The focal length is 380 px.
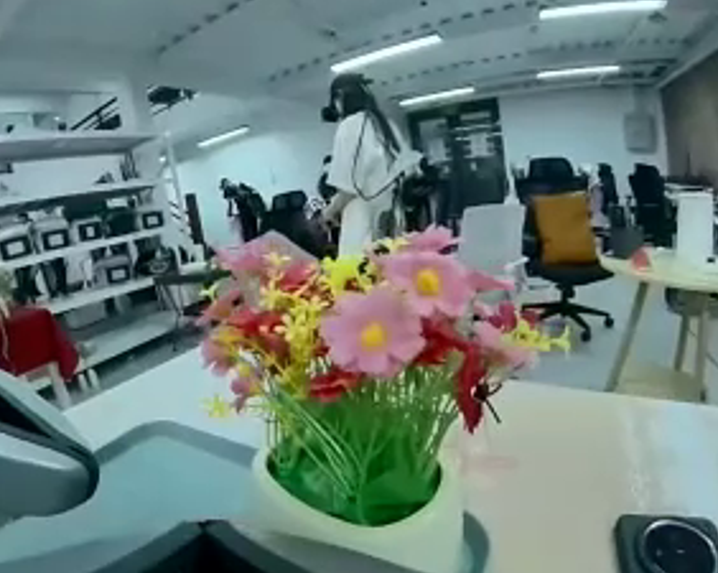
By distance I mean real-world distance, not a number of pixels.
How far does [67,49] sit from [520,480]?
418.3 cm

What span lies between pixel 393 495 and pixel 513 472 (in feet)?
0.581

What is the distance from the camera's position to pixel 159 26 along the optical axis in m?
2.970

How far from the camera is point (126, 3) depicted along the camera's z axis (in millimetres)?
2410

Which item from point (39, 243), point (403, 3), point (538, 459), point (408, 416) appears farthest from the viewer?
point (403, 3)

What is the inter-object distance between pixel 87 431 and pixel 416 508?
39.3 cm

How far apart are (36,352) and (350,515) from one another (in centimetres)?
180.6

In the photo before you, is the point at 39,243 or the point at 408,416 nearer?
the point at 408,416

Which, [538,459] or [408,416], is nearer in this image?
[408,416]

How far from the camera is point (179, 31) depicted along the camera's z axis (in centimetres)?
321.0

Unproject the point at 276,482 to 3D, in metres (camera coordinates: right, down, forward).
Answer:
(-0.039, 0.106, 0.190)

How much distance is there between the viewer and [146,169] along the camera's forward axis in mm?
3274

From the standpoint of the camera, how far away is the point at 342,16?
12.597ft

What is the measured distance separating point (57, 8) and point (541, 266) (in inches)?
157.86

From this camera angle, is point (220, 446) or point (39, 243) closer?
point (220, 446)

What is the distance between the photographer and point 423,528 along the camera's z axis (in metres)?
0.166

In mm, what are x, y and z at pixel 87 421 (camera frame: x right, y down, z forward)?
(-330, 169, 378)

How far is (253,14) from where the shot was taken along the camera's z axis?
3.276m

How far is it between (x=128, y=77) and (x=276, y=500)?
14.304 ft

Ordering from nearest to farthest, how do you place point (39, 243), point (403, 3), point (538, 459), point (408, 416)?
point (408, 416)
point (538, 459)
point (39, 243)
point (403, 3)

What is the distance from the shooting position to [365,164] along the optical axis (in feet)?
5.360

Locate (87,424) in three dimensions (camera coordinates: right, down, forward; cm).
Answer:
(-32.4, 16.9, 37.1)

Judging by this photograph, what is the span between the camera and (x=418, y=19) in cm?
422.5
